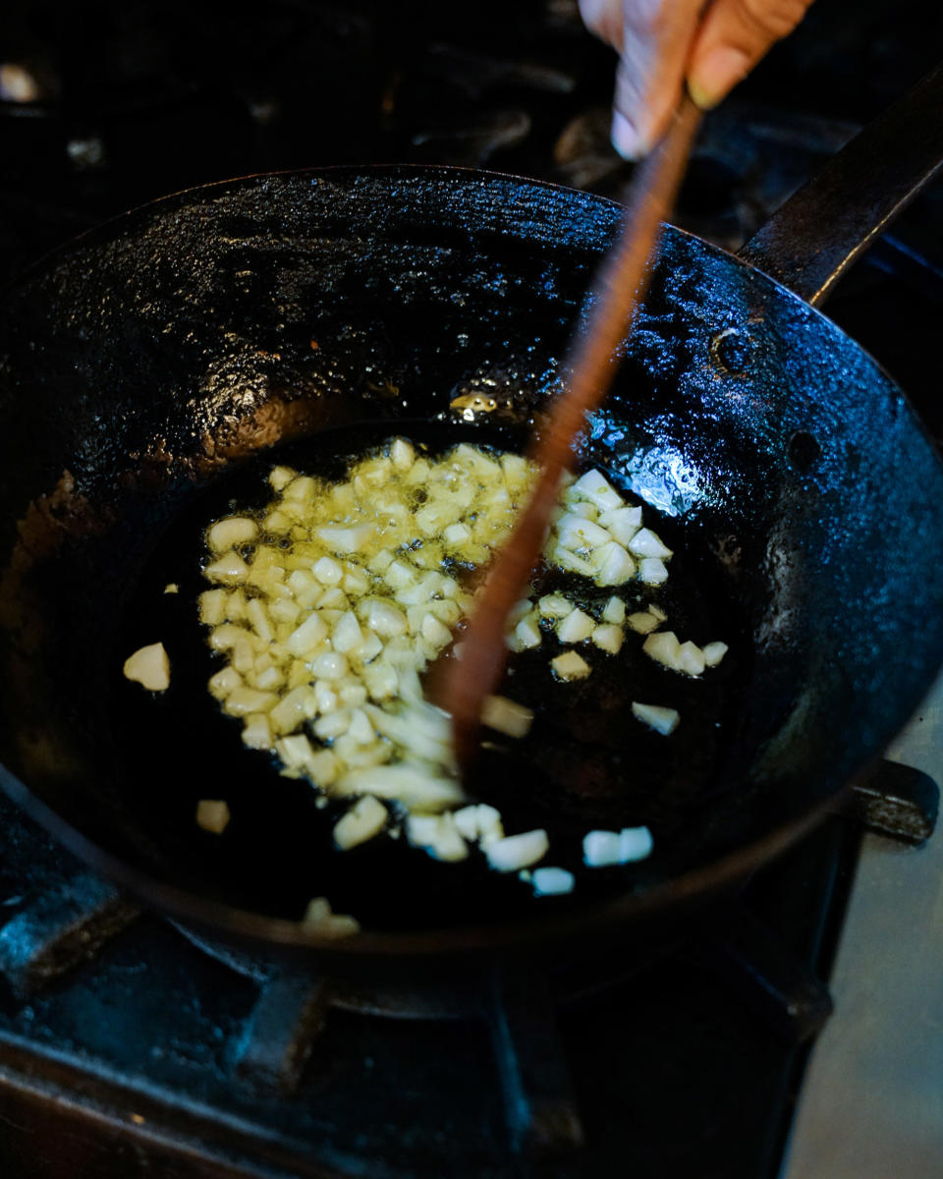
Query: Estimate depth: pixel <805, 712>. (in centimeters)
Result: Roughly 40.7 centimetres.
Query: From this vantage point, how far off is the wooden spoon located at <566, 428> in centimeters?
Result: Roughly 41.6 centimetres.
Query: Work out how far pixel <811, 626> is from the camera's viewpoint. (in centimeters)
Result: Roughly 43.1 centimetres.
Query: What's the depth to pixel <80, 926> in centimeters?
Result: Roughly 35.7 centimetres.
